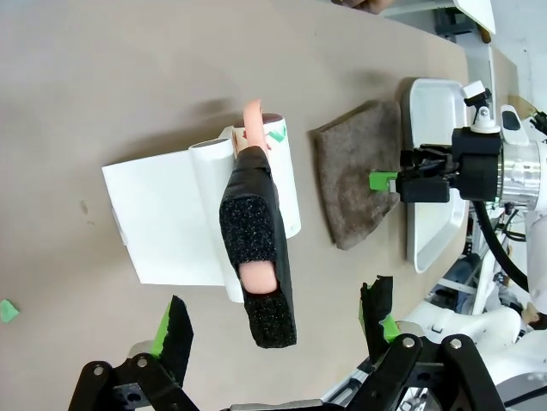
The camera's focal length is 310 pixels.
[INFO] est. distance point 386,321 to point 215,392 (mm): 294
[INFO] est. distance point 120,255 to point 322,177 (mm): 229
[INFO] est. distance point 285,301 to point 140,272 (mm): 158
